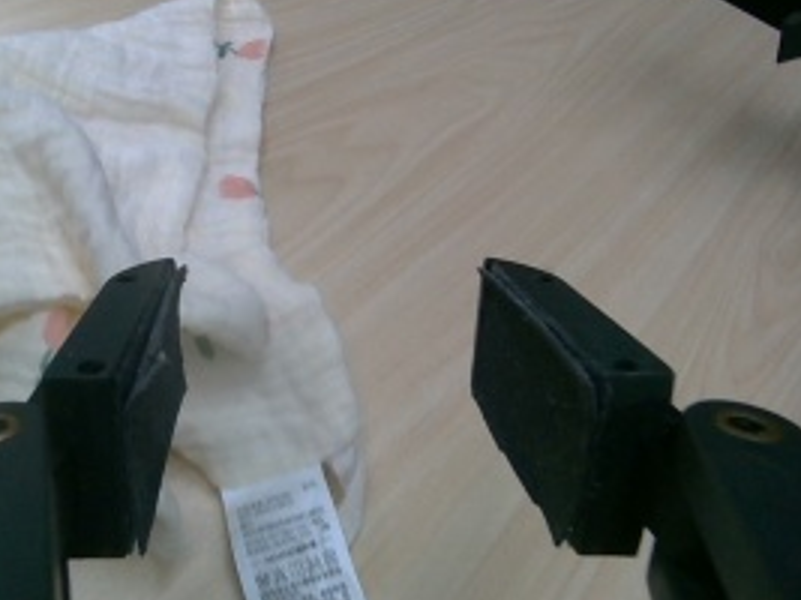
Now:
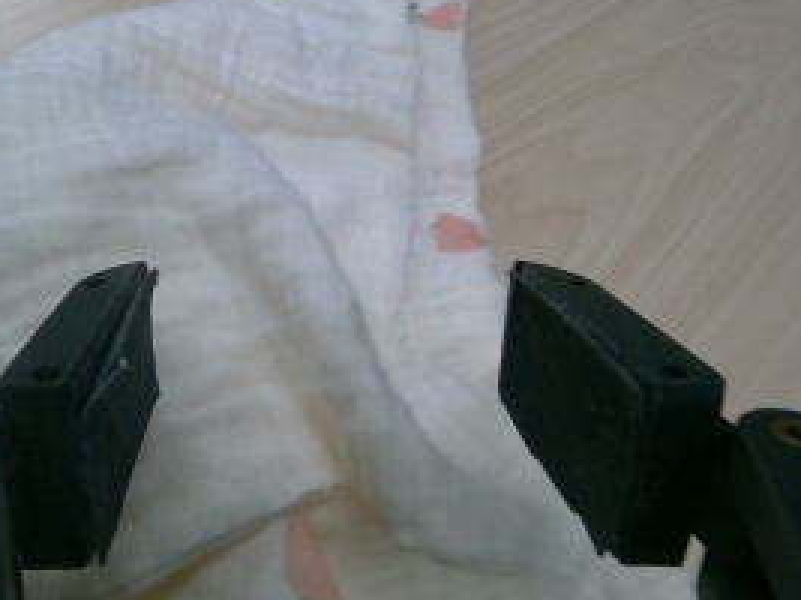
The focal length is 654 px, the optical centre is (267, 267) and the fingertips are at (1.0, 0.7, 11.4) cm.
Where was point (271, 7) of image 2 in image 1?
[104, 36]
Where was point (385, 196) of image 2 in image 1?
[178, 159]
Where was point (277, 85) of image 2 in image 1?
[99, 84]
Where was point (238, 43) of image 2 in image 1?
[73, 57]
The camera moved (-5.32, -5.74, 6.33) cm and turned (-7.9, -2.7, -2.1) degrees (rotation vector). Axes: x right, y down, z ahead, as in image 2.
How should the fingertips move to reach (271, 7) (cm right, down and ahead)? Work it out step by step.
Same point in image 1: (104, 36)
Lens distortion: small
Without the rotation = (104, 36) rotated by (7.9, 2.7, 2.1) degrees = (138, -74)
Parallax in x = 138 - 271 = -133 px
Pixels from centre = 138 - 267 = -129 px
Depth = (focal length × move right - pixels from centre × move ahead) / parallax = (654 × (-5.32) - (-129) × 6.33) / (-133) = (-3479.28 - (-816.57)) / (-133) = -2662.71 / (-133) = 20.0 cm
Right of the camera = (x - centre x) × depth / focal length = (271 - 267) × 20.0 / 654 = 0.1 cm
Down from the camera = (y - centre y) × depth / focal length = (7 - 267) × 20.0 / 654 = -8.0 cm
Offset = (right, down, depth) - fingertips = (0.1, -8.0, 20.0) - (1.0, 0.7, 11.4) = (-0.9, -8.7, 8.6) cm
Is that point where the fingertips would close? no
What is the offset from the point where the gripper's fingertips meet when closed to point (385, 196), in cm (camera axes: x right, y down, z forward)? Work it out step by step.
Same point in image 1: (178, 159)
Lens distortion: small
Without the rotation = (178, 159) rotated by (7.9, 2.7, 2.1) degrees = (213, 62)
Parallax in x = 213 - 385 = -172 px
Pixels from centre = 213 - 267 = -54 px
Depth = (focal length × move right - pixels from centre × move ahead) / parallax = (654 × (-5.32) - (-54) × 6.33) / (-172) = (-3479.28 - (-341.82)) / (-172) = -3137.46 / (-172) = 18.2 cm
Right of the camera = (x - centre x) × depth / focal length = (385 - 267) × 18.2 / 654 = 3.3 cm
Down from the camera = (y - centre y) × depth / focal length = (196 - 267) × 18.2 / 654 = -2.0 cm
Offset = (right, down, depth) - fingertips = (3.3, -2.0, 18.2) - (1.0, 0.7, 11.4) = (2.3, -2.7, 6.8) cm
Is that point where the fingertips would close? no
